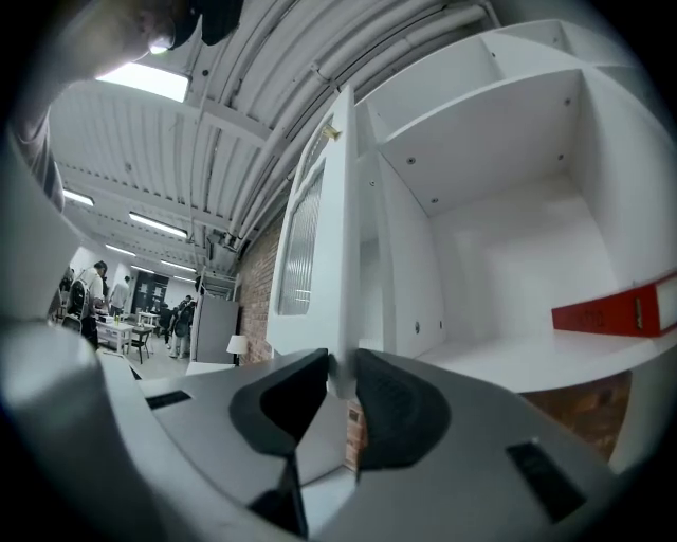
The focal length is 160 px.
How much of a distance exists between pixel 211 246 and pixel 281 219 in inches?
99.83

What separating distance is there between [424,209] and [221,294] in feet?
12.06

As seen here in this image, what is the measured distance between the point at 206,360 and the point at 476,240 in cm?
262.9

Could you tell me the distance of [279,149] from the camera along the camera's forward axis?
1199mm

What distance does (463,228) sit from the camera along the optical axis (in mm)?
309

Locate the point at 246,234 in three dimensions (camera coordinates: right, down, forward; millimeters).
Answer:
(-1459, -547, 2223)

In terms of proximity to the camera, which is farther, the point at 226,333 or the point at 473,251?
the point at 226,333

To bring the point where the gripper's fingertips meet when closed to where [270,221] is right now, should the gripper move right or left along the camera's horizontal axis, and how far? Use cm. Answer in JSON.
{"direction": "left", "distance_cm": 95.2}

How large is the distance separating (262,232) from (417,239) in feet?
7.64

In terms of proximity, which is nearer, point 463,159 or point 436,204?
point 463,159

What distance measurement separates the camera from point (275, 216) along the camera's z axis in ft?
6.03

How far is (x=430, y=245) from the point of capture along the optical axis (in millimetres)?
317

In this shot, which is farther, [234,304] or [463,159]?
[234,304]

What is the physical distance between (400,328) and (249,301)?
2102mm

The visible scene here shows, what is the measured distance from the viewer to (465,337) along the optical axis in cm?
26.2

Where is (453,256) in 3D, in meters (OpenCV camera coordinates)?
(0.252, -0.030, 0.318)

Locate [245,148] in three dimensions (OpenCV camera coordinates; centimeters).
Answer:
(-102.0, -129.3, 130.9)

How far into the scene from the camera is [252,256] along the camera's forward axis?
2.30m

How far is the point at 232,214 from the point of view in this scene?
2364 millimetres

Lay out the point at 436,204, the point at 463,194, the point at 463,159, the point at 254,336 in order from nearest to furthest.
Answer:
the point at 463,159, the point at 463,194, the point at 436,204, the point at 254,336

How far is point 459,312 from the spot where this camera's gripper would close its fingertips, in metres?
0.31

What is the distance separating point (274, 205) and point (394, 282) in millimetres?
2065

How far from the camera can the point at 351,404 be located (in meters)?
0.46

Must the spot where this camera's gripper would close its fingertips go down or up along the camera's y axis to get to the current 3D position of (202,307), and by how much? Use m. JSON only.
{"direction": "down", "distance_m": 0.430}

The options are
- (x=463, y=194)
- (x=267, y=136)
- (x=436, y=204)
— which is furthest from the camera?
(x=267, y=136)

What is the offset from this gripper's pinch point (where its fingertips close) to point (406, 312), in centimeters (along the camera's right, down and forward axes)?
(7.9, -0.5, 6.1)

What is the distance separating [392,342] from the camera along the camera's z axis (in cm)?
13.7
